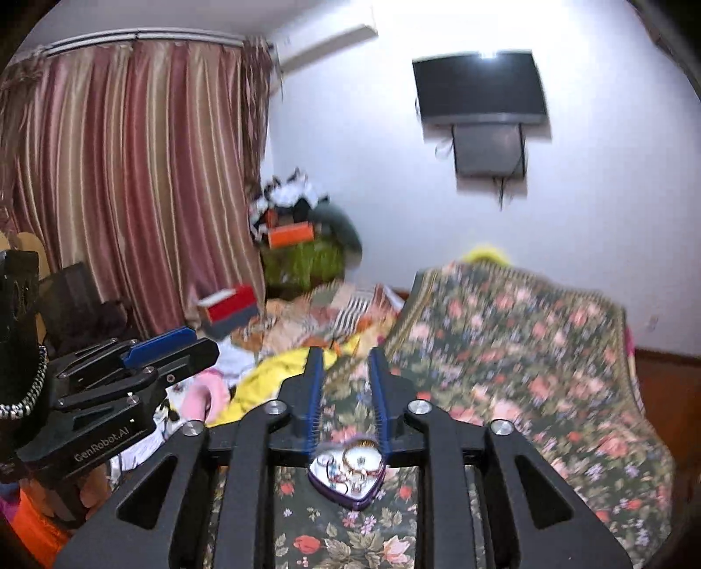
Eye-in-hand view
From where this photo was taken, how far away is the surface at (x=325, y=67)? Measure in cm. That's 149.9 centimeters.
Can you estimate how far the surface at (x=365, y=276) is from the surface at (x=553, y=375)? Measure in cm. ~159.1 centimeters
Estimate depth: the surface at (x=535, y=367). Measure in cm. It's roughly 42.8 centimeters from the lens.
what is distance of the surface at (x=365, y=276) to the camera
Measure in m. About 1.966 meters.
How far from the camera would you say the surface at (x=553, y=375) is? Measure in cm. 42.4 centimeters.
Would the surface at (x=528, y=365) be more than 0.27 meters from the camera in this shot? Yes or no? Yes
